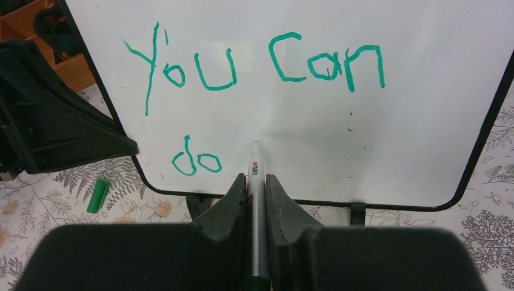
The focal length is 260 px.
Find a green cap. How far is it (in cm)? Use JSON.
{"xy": [97, 195], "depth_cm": 31.5}
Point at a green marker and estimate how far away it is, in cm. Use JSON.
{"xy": [256, 162], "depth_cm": 16.6}
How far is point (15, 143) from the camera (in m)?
0.20
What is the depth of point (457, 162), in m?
0.20
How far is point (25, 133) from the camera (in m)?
0.21
